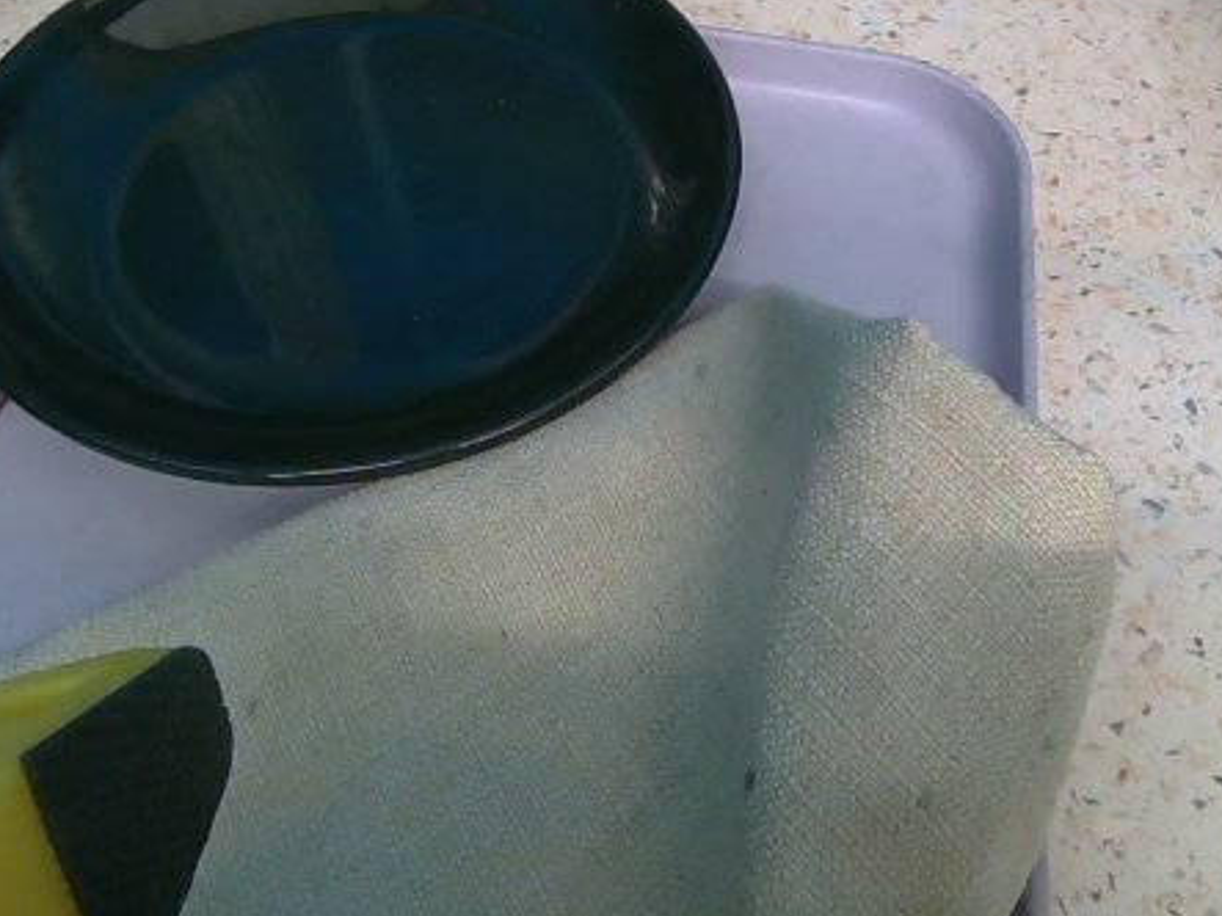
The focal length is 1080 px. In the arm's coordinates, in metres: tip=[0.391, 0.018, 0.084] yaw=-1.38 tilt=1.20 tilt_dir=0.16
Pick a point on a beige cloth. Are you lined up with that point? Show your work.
Beige cloth: at (668, 680)
Going straight down, the gripper lands at: (713, 829)
Error right in the picture ≈ -0.006 m
Error up in the picture ≈ 0.023 m
Picture right, in the arm's axes = (cos(yaw), sin(yaw)) = (cos(-1.38), sin(-1.38)) = (0.190, -0.982)
Picture up, in the arm's axes = (-sin(yaw), cos(yaw)) = (0.982, 0.190)
Move = error right × picture right + error up × picture up = -0.006 × (0.190, -0.982) + 0.023 × (0.982, 0.190) = (0.021, 0.010) m
Goal = tip + move = (0.391, 0.018) + (0.021, 0.010) = (0.412, 0.028) m
Distance to move = √(0.021² + 0.010²) = 0.023 m
Lined up (within 0.02 m)? 0.023 ≥ 0.02, so no
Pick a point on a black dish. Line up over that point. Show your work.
Black dish: at (340, 183)
Going straight down, the gripper lands at: (713, 829)
Error right in the picture ≈ -0.079 m
Error up in the picture ≈ 0.130 m
Picture right, in the arm's axes = (cos(yaw), sin(yaw)) = (cos(-1.38), sin(-1.38)) = (0.190, -0.982)
Picture up, in the arm's axes = (-sin(yaw), cos(yaw)) = (0.982, 0.190)
Move = error right × picture right + error up × picture up = -0.079 × (0.190, -0.982) + 0.130 × (0.982, 0.190) = (0.113, 0.102) m
Goal = tip + move = (0.391, 0.018) + (0.113, 0.102) = (0.504, 0.120) m
Distance to move = √(0.113² + 0.102²) = 0.152 m
Lined up before the move (within 0.02 m)? 0.152 ≥ 0.02, so no
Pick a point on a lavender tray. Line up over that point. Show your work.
Lavender tray: at (903, 183)
Going straight down, the gripper lands at: (713, 829)
Error right in the picture ≈ 0.042 m
Error up in the picture ≈ 0.147 m
Picture right, in the arm's axes = (cos(yaw), sin(yaw)) = (cos(-1.38), sin(-1.38)) = (0.190, -0.982)
Picture up, in the arm's axes = (-sin(yaw), cos(yaw)) = (0.982, 0.190)
Move = error right × picture right + error up × picture up = 0.042 × (0.190, -0.982) + 0.147 × (0.982, 0.190) = (0.152, -0.013) m
Goal = tip + move = (0.391, 0.018) + (0.152, -0.013) = (0.543, 0.005) m
Distance to move = √(0.152² + (-0.013)²) = 0.153 m
Lined up before the move (within 0.02 m)? 0.153 ≥ 0.02, so no
